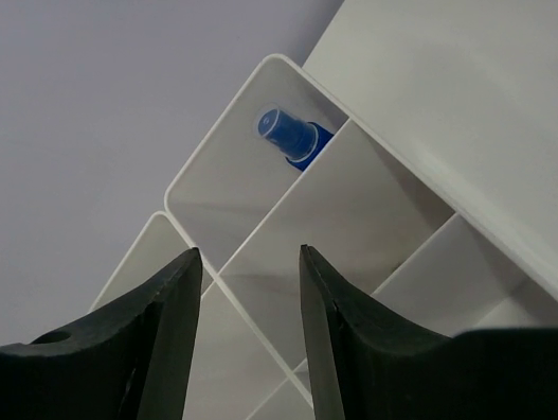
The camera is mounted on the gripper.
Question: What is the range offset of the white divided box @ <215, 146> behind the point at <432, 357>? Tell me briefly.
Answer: Around 0.161 metres deeper.

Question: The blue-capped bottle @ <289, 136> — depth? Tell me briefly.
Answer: The camera is 0.171 metres from the blue-capped bottle @ <289, 136>.

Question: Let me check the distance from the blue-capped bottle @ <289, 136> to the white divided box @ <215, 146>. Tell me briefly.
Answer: Straight line: 0.046 metres.

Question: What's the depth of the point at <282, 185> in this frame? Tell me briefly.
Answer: 0.221 metres.

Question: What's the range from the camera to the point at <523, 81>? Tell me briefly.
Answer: The point at <523, 81> sits about 0.236 metres away.

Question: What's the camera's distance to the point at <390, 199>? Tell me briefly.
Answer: About 0.197 metres from the camera.

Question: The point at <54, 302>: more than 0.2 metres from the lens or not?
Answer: yes

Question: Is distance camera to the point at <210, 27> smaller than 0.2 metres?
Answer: no

